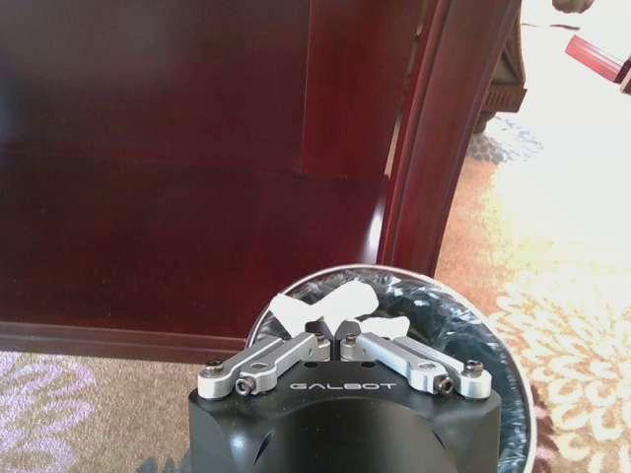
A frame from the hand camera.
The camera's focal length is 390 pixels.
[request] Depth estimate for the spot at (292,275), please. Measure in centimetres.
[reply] 63 cm
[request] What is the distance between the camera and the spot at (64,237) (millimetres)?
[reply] 665 mm
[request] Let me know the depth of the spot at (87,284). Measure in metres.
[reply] 0.59 m
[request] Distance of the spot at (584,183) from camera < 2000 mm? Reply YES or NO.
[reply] YES
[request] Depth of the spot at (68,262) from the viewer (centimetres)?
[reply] 63 cm
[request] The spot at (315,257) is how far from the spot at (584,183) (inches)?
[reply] 34 in
